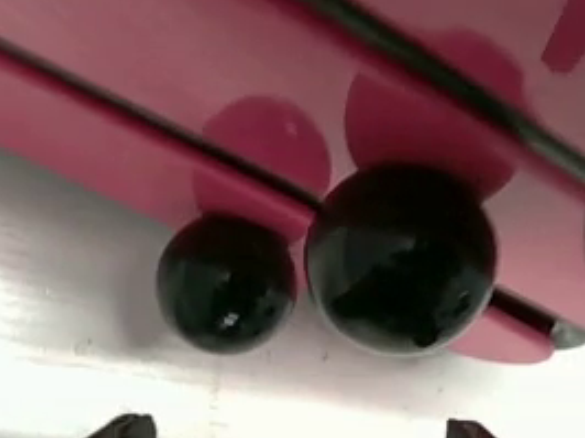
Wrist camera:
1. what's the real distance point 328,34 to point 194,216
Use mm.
~80 millimeters.
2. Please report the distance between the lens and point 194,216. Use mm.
~190 millimeters.
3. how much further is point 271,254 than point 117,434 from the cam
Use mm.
~50 millimeters.
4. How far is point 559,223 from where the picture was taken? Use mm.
~144 millimeters.
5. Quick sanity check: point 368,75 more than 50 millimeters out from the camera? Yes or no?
Yes.
